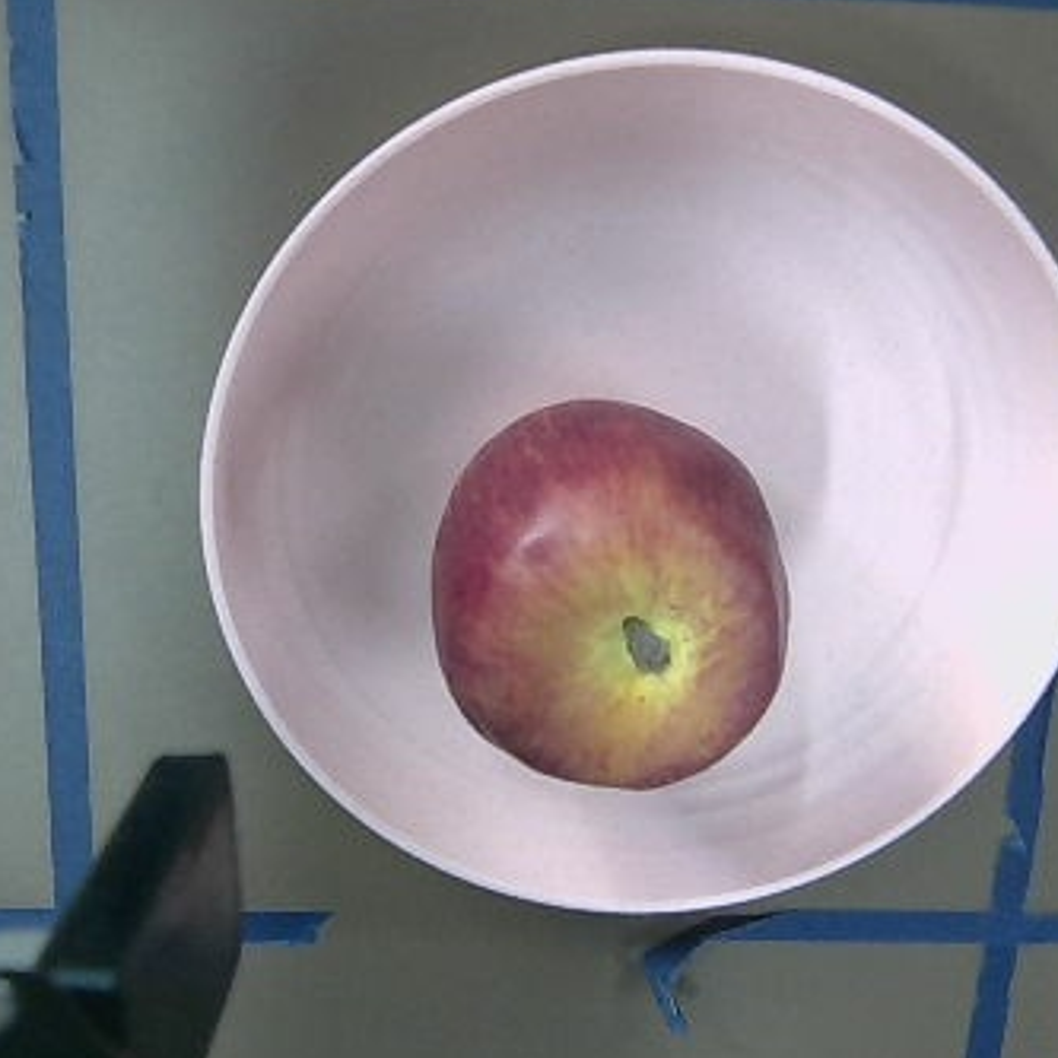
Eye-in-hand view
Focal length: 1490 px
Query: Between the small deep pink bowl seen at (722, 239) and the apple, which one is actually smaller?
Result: The apple
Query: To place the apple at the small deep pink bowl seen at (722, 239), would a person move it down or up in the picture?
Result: Up
